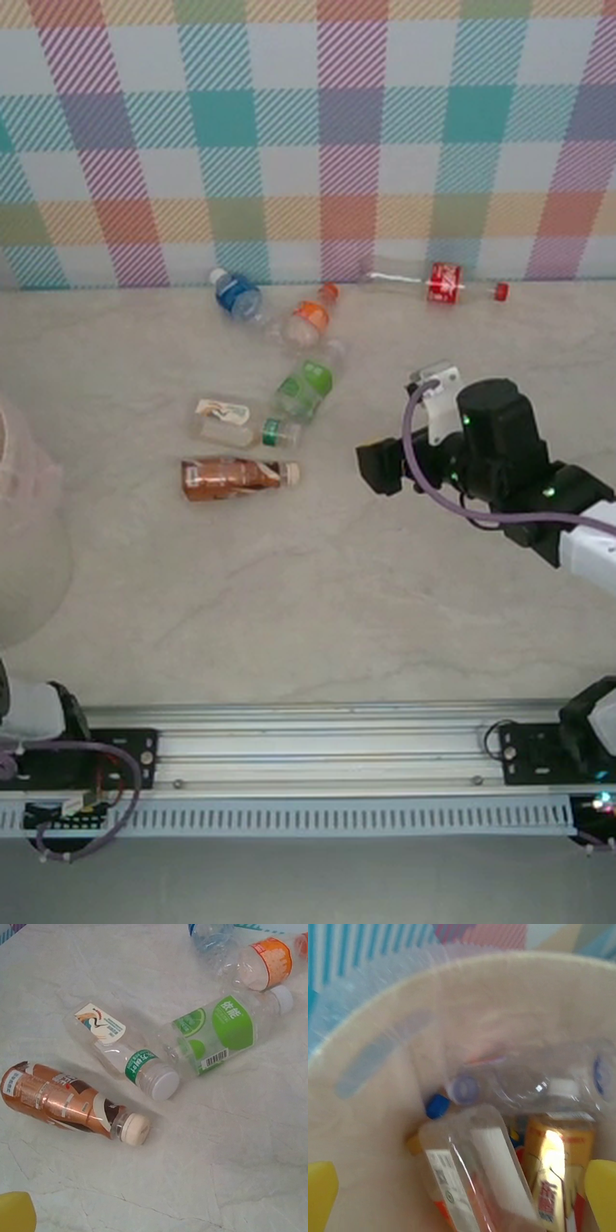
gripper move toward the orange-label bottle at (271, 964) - 10.7 cm to the right; 4.6 cm up; 33.8 cm forward
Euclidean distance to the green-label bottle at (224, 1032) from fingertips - 25.5 cm
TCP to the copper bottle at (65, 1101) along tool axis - 20.7 cm
